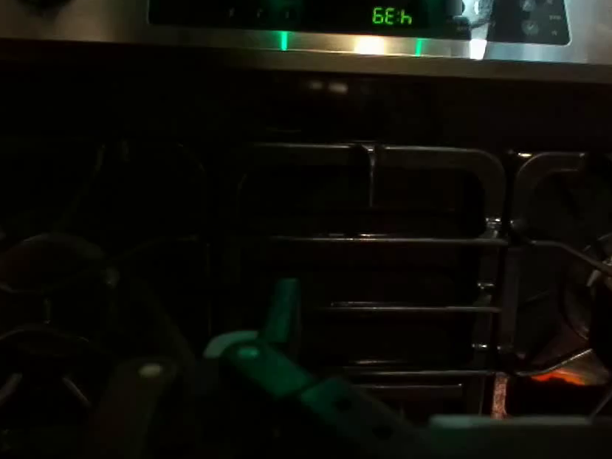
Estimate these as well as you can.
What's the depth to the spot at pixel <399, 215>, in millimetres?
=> Close to 409 mm.
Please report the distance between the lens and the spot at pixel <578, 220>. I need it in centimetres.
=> Estimated at 41.0 cm.
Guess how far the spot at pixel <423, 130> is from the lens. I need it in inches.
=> The camera is 15.5 in from the spot at pixel <423, 130>.
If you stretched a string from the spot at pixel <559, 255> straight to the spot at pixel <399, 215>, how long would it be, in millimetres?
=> They're about 131 mm apart.
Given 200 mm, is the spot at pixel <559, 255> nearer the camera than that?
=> No
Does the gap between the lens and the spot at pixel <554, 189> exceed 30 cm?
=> Yes
